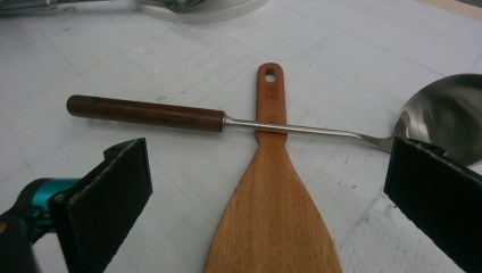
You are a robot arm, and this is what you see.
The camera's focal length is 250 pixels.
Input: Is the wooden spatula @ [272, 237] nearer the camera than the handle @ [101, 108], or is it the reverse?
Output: It looks like the wooden spatula is nearer.
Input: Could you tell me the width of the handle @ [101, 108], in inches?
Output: I'd estimate 0.6 inches.
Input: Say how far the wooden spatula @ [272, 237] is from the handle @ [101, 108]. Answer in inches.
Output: Somewhere around 6.2 inches.
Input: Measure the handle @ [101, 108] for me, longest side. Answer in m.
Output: 0.126 meters end to end.
